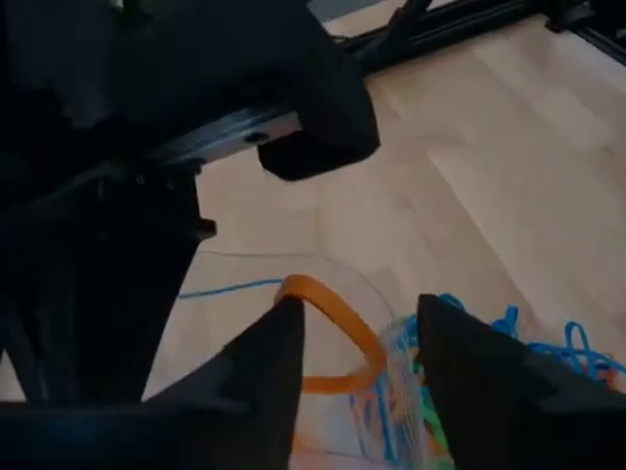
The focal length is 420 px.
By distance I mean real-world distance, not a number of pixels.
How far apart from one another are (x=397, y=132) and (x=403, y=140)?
1.7 centimetres

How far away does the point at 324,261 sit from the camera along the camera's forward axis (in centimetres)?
39.5

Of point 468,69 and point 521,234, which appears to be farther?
point 468,69

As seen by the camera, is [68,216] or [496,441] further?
[68,216]

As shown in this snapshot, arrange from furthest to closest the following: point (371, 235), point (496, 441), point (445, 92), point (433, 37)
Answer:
point (433, 37) → point (445, 92) → point (371, 235) → point (496, 441)

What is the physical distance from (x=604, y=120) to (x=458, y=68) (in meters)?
0.184

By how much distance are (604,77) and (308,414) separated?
1.540 feet

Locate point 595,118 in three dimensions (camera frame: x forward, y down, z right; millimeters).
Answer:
(420, -120, 289)

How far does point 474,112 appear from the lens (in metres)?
0.469

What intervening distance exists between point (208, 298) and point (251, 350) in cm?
34.3

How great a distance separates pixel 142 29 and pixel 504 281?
32.6 centimetres

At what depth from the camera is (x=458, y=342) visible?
7.9 centimetres

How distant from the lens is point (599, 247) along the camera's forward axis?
33.4 centimetres

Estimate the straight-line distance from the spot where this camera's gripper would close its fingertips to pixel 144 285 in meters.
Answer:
0.067

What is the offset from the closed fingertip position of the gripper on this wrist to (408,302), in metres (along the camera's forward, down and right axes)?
(0.238, 0.036, 0.066)

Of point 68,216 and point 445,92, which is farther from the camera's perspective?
point 445,92

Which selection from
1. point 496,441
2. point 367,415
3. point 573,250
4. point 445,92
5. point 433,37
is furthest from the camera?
point 433,37

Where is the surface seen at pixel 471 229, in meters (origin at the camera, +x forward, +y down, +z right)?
(0.375, -0.005, 0.143)

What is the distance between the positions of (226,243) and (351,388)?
0.665 feet

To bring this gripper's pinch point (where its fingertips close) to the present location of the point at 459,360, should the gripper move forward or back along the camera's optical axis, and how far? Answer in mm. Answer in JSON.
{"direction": "back", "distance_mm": 30}

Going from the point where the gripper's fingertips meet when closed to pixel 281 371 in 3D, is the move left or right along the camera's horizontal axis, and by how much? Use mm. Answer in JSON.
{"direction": "left", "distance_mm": 19}

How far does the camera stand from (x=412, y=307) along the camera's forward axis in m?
0.343

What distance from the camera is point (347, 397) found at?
31.2cm

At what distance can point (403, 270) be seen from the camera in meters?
0.367

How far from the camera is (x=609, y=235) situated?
338mm

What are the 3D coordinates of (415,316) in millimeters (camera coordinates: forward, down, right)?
(332, 65, 81)

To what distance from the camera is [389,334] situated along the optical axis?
1.079 ft
